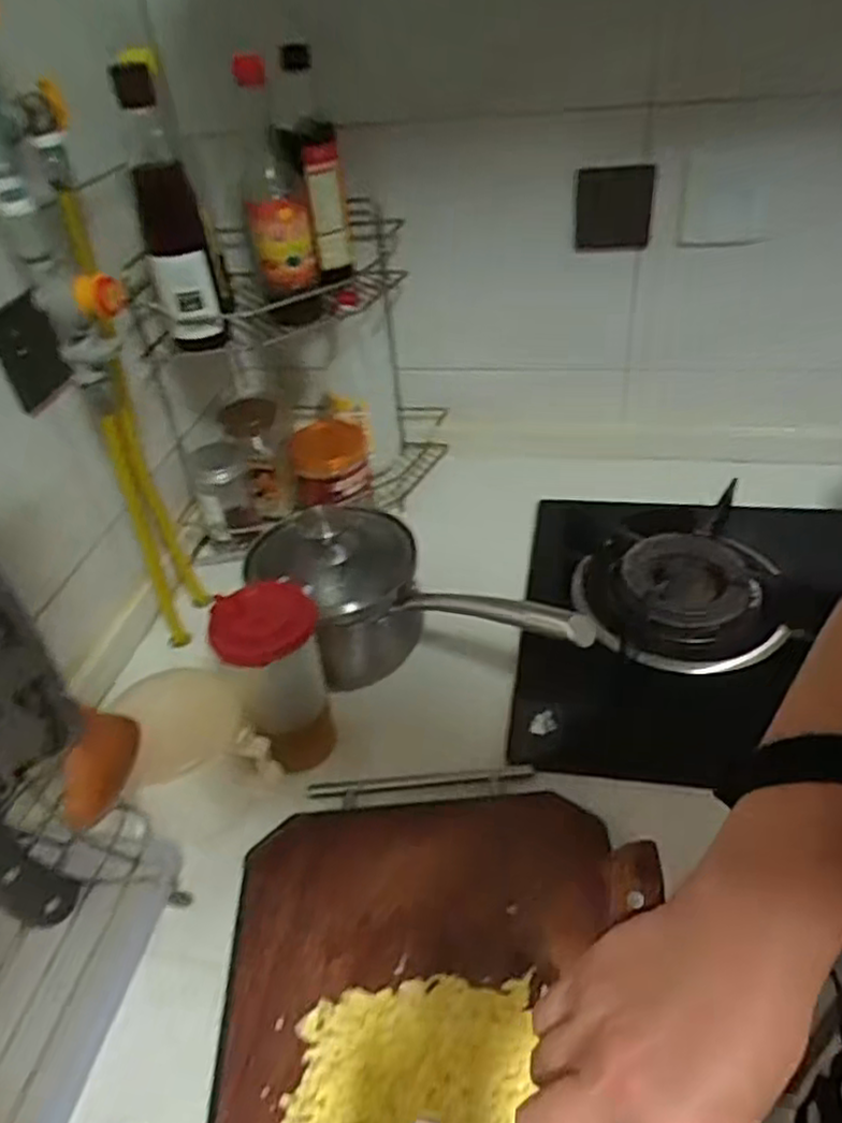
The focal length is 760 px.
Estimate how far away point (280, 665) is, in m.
0.619
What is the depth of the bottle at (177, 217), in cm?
70.2
